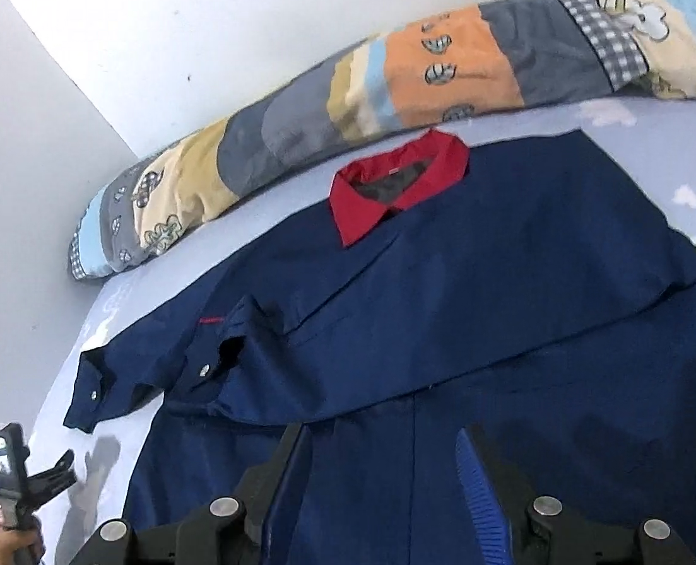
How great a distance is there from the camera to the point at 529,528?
2.50 inches

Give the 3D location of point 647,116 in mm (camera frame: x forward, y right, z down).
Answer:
(331, 346, -214)

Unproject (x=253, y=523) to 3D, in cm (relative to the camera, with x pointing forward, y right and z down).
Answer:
(6.9, -2.1, 5.0)

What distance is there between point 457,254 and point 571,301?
10.4 centimetres

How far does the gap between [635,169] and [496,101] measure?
214 millimetres

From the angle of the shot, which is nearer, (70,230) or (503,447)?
(503,447)

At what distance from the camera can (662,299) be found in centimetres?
19.4

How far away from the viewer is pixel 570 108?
40.5 centimetres

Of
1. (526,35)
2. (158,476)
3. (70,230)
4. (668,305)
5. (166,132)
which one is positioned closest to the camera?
(668,305)

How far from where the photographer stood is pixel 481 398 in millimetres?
220

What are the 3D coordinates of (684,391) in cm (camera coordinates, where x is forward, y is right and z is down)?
(15.1, 19.0, 5.5)

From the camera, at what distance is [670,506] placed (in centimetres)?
11.9

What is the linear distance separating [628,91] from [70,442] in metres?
1.009

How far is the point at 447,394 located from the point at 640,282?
0.154 metres

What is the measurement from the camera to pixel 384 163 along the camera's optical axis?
49.3 cm

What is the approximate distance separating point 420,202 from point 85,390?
580 millimetres

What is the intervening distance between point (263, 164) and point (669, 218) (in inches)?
21.43

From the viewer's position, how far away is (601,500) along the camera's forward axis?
14.3cm

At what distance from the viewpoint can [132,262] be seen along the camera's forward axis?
776 millimetres

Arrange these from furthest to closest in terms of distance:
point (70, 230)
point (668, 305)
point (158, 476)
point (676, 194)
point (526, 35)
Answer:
point (70, 230)
point (526, 35)
point (158, 476)
point (676, 194)
point (668, 305)

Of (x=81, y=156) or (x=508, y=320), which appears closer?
(x=508, y=320)

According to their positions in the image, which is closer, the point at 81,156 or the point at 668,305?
the point at 668,305

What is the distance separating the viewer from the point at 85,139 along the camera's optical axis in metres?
0.993
